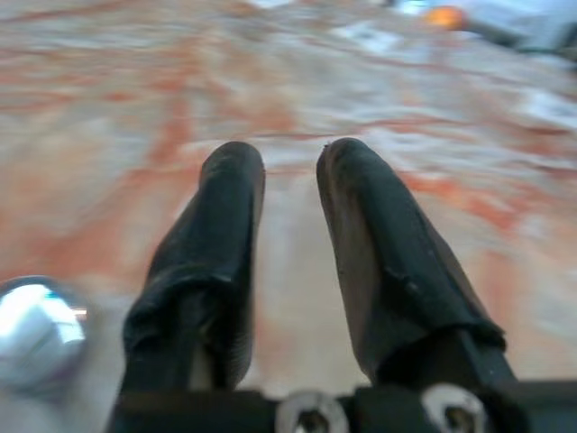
Q1. From the camera's point of view, is pixel [50, 168] or pixel [452, 157] farther away?
A1. pixel [452, 157]

Q2. which one closer to camera, pixel [547, 198] or pixel [143, 349]?
A2. pixel [143, 349]

Q3. Tell me the distance from the camera to pixel [478, 188]. Use cm.
A3. 32.7 cm

Q4. What's the depth of pixel [426, 174] in this frame? Use cm.
A4. 33.0 cm

Q5. Along the viewing direction, how far away is pixel [556, 210]? Use cm.
A5. 32.3 cm

Q6. dist pixel [50, 168] to pixel [426, 174]? Use cm.
A6. 30.8 cm

